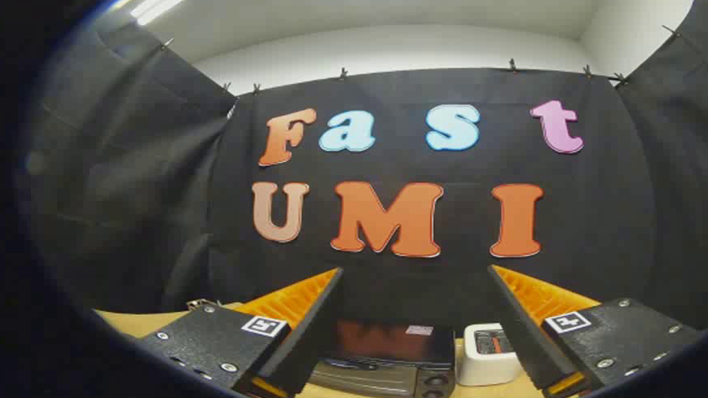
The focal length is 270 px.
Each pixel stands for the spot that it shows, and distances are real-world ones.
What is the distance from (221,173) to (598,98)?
1.835m

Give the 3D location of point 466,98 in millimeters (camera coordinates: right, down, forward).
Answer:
(420, -450, 895)

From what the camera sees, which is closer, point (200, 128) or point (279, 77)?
point (200, 128)

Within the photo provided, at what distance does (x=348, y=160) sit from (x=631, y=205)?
112.7 centimetres

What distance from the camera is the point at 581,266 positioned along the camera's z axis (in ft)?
2.089

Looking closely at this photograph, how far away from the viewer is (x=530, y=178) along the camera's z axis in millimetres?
757

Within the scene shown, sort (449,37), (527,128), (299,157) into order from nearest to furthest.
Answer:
(527,128)
(299,157)
(449,37)

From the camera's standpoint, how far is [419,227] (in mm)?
873

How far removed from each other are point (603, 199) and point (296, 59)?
2.412m

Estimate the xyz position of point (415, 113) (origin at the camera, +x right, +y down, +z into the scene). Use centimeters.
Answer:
(22.9, -37.8, 95.9)

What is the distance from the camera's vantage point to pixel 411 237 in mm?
876

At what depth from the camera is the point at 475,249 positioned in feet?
2.598

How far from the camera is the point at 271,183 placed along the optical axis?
1146 millimetres

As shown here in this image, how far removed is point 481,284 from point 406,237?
0.315 meters

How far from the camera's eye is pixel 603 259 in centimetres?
60.3

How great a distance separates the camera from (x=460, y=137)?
2.876 ft

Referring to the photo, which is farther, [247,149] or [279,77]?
[279,77]

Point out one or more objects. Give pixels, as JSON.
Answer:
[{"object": "dark toaster oven", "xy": [386, 362]}, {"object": "small white toaster", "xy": [489, 356]}]
